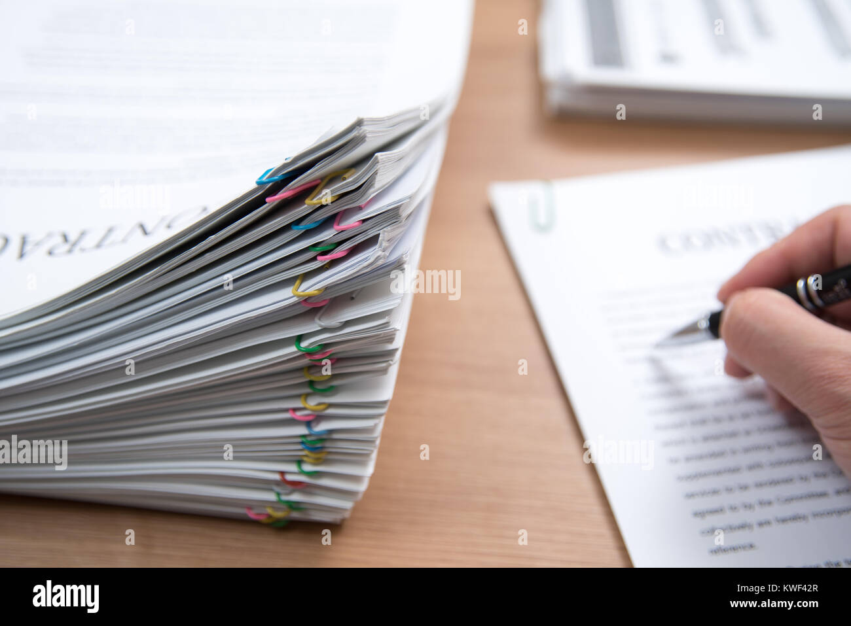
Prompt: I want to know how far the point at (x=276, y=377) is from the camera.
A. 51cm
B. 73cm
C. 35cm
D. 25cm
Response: D

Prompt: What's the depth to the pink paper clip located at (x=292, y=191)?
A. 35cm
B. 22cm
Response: B

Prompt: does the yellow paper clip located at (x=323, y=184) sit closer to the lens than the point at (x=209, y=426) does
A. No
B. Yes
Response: B

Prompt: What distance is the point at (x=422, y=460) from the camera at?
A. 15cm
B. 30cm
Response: B

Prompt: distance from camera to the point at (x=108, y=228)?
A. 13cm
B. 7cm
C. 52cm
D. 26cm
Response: D

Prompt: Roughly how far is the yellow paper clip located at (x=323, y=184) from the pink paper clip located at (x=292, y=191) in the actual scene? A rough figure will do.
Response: 1cm

